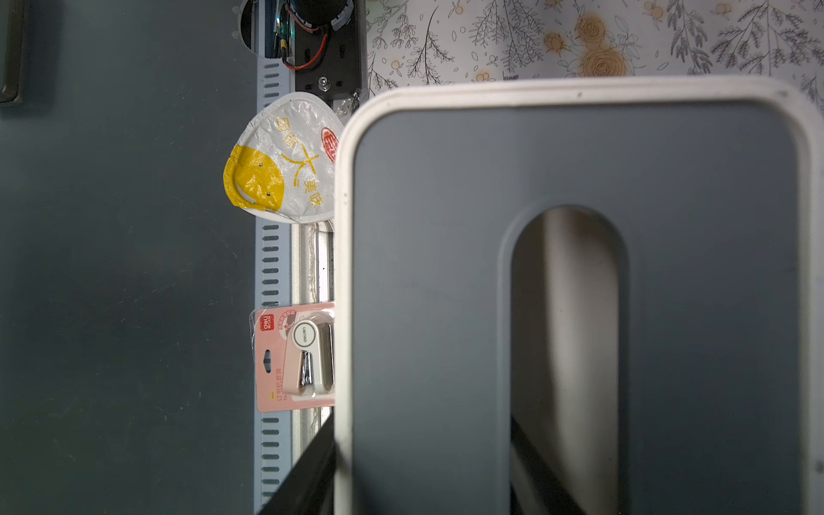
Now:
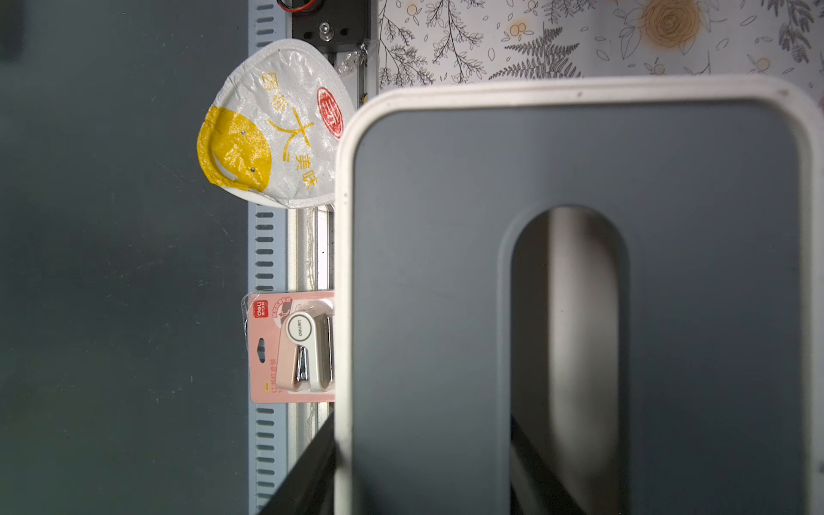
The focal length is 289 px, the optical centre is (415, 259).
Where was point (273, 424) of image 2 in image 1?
[278, 432]
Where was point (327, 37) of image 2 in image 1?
[325, 88]
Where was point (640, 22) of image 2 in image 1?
[580, 69]
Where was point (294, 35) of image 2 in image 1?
[297, 87]
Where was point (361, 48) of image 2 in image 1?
[353, 95]
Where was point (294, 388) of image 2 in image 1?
[299, 392]
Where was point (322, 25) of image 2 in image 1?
[320, 79]
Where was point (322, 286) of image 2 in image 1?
[323, 298]
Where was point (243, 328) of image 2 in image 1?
[251, 341]
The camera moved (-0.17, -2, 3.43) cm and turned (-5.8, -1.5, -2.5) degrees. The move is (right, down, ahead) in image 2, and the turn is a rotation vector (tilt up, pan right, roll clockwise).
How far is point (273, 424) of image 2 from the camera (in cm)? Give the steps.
Match in image 1: (278, 432)
Lens distortion: small, but non-square pixels can throw off triangulation
Depth ≈ 27.5 cm
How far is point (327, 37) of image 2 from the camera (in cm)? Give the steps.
Match in image 1: (325, 88)
Lens distortion: small, but non-square pixels can throw off triangulation
Depth ≈ 26.3 cm
